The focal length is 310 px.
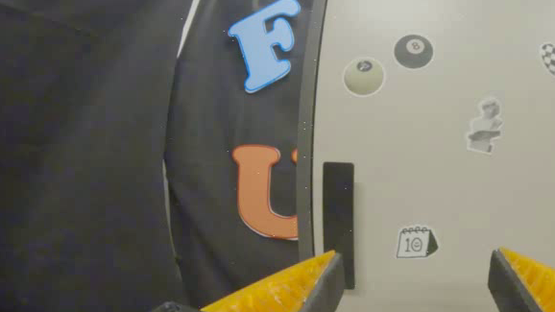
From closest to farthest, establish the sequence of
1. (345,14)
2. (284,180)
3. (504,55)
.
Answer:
1. (504,55)
2. (345,14)
3. (284,180)

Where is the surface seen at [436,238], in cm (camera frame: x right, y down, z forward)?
(16.0, 10.5, 28.7)

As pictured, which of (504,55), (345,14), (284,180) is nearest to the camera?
(504,55)

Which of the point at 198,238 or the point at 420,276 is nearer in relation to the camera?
the point at 420,276

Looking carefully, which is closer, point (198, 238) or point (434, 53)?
point (434, 53)

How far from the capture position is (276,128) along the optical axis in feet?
3.44

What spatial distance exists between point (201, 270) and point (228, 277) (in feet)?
0.40

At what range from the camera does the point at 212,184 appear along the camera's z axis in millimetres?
1144

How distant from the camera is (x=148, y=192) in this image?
1.07 metres

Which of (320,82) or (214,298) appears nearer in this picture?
(320,82)

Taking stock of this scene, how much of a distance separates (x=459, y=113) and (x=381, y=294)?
254mm

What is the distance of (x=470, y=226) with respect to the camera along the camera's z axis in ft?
0.89

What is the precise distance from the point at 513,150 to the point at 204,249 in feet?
3.75

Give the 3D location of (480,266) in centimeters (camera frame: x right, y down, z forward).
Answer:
(20.4, 14.7, 26.4)

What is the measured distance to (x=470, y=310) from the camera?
266 mm

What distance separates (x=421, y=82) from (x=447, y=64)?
0.126 ft

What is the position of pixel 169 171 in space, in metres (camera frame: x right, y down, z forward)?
(-0.447, 0.075, 1.186)

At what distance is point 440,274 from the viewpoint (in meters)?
0.28

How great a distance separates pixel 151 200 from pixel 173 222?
15.1cm

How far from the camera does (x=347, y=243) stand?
1.055 feet

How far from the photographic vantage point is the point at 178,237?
117.1 cm

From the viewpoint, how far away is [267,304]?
103 millimetres

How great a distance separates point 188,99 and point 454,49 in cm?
106.0
